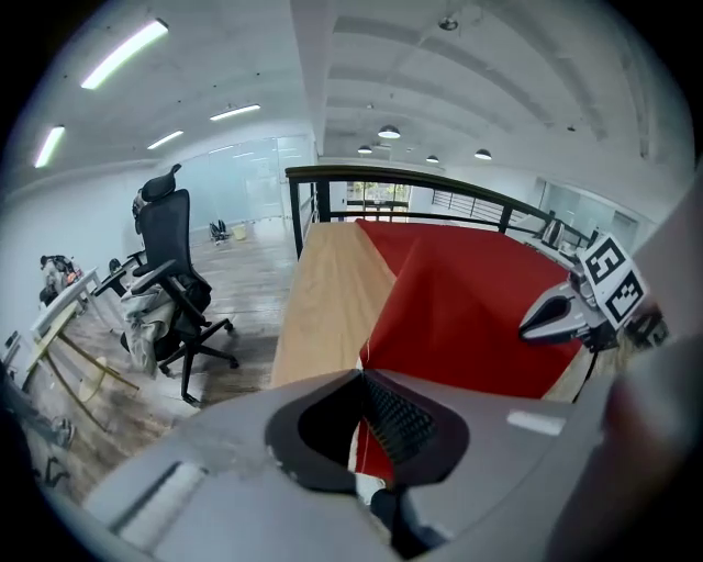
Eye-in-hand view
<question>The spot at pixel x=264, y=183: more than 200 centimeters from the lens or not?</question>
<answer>Yes.</answer>
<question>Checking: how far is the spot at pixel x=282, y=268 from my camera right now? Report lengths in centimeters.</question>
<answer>201.6 centimeters.</answer>
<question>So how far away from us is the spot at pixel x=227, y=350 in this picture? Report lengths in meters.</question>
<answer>1.005 meters.</answer>
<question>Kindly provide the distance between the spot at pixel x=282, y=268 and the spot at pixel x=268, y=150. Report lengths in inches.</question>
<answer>165.7 inches.</answer>
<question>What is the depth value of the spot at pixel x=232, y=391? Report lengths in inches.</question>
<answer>30.7 inches.</answer>
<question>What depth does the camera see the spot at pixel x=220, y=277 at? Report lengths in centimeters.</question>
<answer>183.1 centimeters.</answer>
